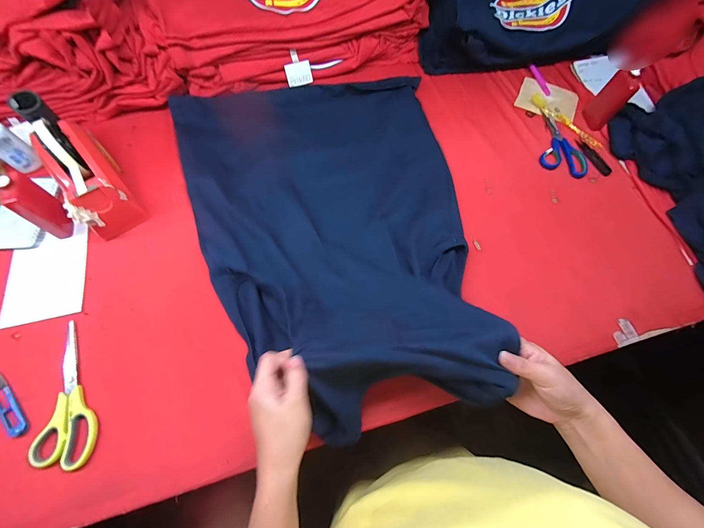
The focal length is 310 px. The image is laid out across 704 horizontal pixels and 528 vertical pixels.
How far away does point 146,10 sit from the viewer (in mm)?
544

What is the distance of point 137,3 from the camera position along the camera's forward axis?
0.541m

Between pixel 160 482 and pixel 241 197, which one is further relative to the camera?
pixel 241 197

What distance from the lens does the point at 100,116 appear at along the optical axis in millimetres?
599

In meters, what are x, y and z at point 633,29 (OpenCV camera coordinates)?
(0.616, -0.513, 0.673)

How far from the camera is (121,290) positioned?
472mm

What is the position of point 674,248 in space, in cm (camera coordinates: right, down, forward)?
(56.1, -2.7, 53.6)

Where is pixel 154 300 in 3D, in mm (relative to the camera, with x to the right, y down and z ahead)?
(-301, 56, 469)

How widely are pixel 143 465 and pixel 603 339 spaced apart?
26.24 inches

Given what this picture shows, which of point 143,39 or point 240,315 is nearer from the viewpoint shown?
point 240,315

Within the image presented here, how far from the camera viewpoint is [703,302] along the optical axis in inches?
19.66

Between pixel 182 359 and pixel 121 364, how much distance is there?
0.270 ft

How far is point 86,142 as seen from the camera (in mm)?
490

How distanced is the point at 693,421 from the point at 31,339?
1336 mm

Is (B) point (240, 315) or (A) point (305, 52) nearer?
(B) point (240, 315)

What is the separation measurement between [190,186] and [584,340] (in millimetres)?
684

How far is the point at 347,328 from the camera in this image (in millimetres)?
403

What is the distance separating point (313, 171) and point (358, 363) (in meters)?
0.361

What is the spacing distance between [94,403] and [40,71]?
22.60 inches

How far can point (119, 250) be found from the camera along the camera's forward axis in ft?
1.642

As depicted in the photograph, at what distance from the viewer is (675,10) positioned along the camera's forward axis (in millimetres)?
620
